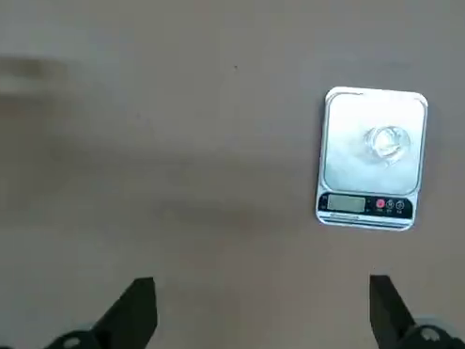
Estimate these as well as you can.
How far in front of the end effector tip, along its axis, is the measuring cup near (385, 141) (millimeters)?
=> Estimated 369 millimeters.
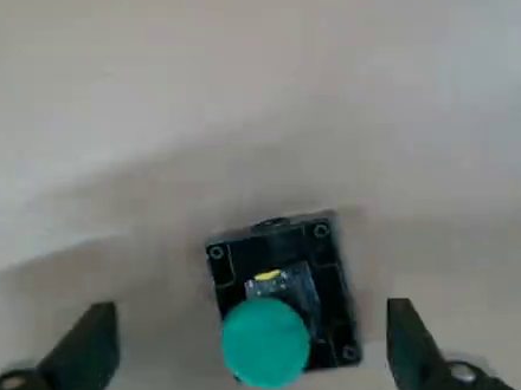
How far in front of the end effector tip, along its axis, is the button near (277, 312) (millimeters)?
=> Estimated 45 millimeters.
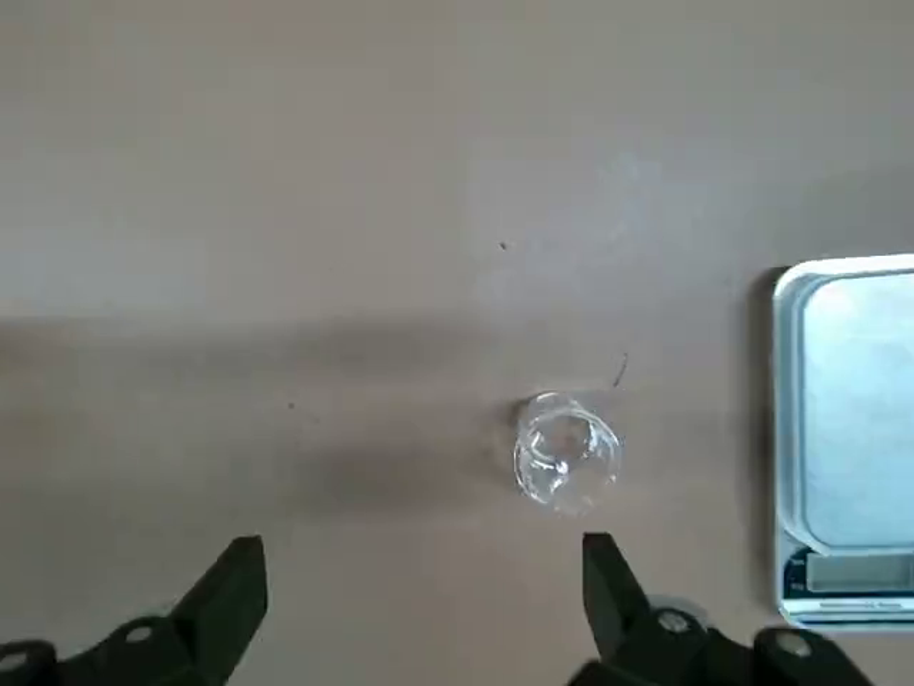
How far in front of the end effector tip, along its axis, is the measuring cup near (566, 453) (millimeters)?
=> Estimated 163 millimeters.
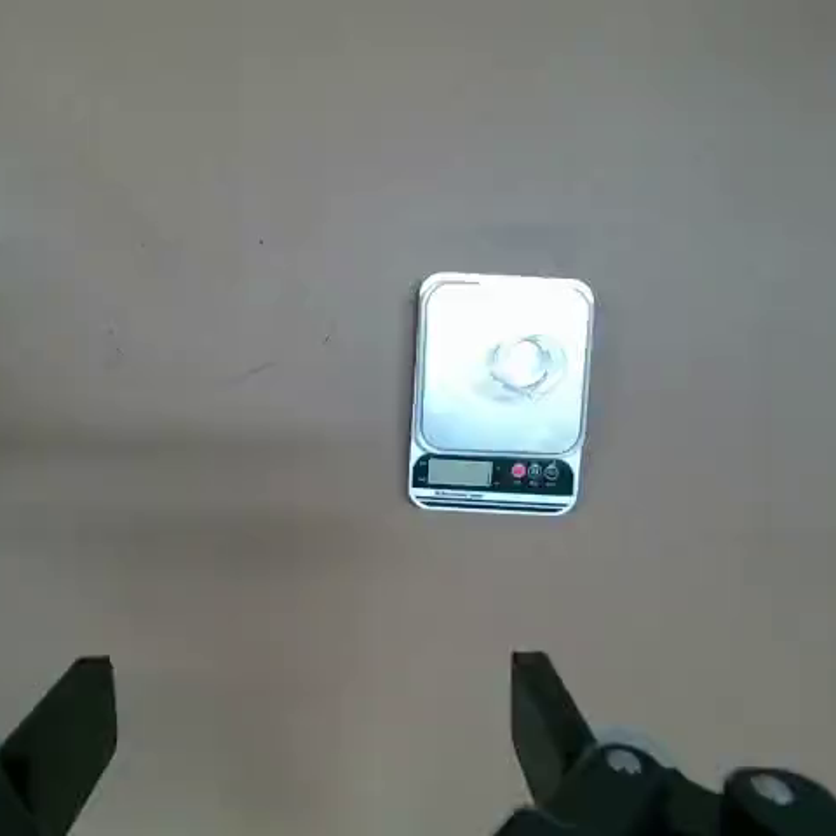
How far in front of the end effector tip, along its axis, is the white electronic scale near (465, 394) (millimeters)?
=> Estimated 419 millimeters.
